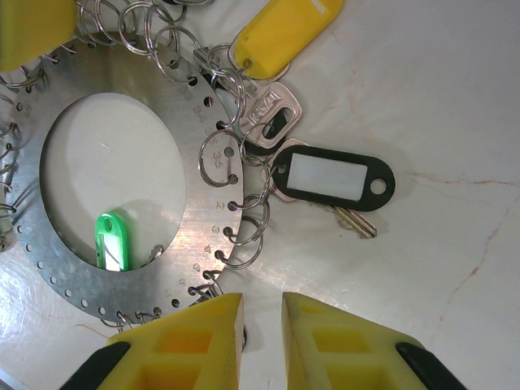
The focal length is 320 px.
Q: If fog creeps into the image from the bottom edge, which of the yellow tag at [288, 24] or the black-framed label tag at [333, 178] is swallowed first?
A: the black-framed label tag
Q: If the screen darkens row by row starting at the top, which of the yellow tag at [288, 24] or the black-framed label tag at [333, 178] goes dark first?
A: the yellow tag
